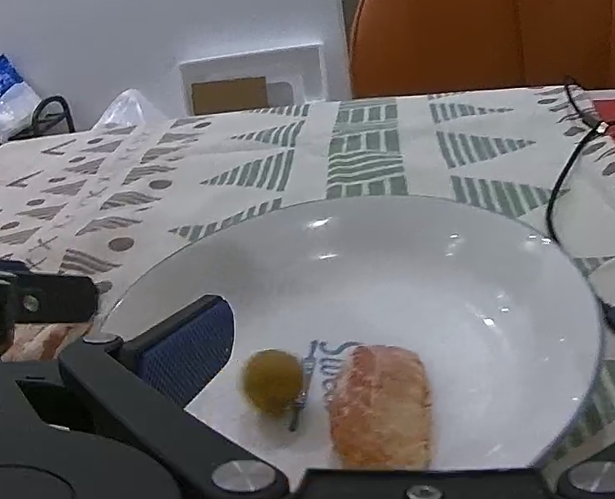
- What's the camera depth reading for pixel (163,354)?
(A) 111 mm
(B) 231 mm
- (A)
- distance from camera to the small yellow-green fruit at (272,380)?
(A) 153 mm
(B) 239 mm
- (B)
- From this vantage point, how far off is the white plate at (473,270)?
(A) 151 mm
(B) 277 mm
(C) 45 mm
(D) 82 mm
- (B)
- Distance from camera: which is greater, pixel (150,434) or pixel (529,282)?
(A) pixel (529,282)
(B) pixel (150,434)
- (A)
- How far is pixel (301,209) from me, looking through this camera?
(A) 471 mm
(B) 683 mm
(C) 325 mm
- (C)
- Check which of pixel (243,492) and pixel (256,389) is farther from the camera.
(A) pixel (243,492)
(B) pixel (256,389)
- (B)
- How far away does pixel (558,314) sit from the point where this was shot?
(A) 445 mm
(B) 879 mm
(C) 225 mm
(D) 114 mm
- (C)
